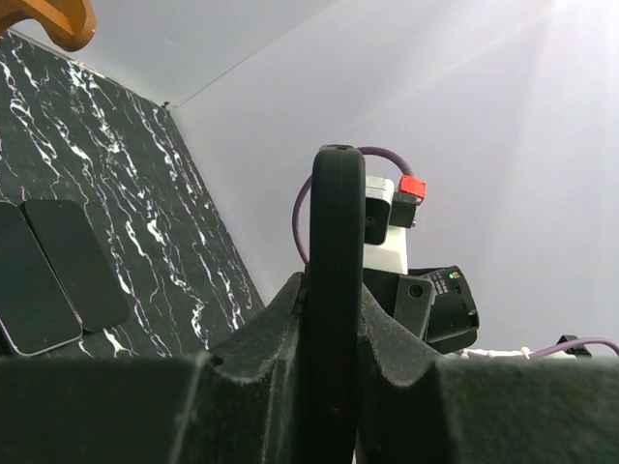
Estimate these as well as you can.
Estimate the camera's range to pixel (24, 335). The depth is 0.350 m.
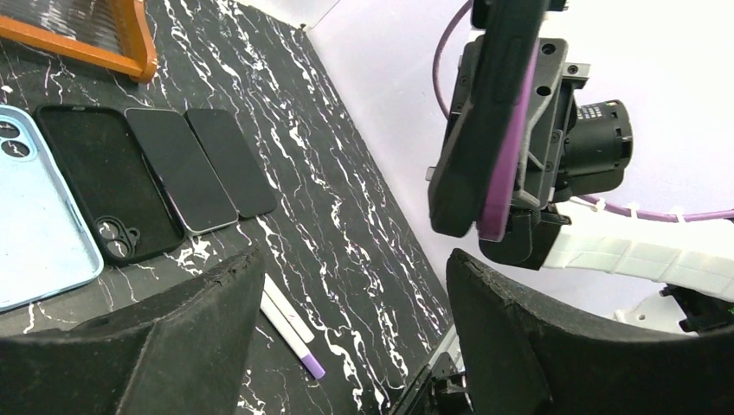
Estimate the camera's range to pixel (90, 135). The depth is 0.332 m.
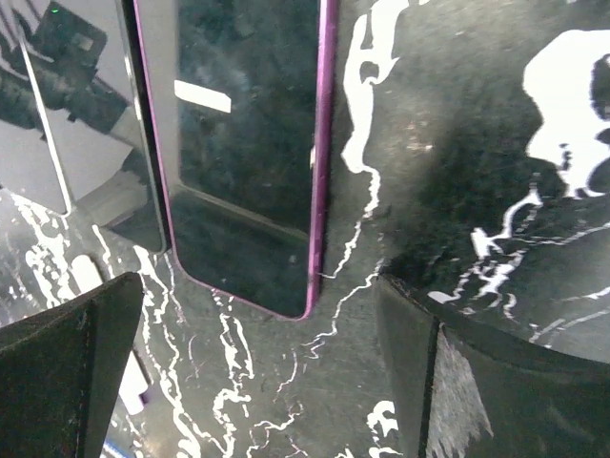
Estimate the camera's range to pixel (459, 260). The depth is 0.134 m.
